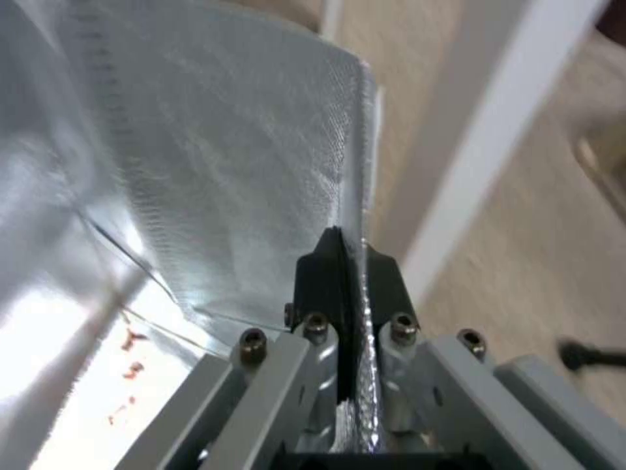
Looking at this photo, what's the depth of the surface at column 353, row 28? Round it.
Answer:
~61 centimetres.
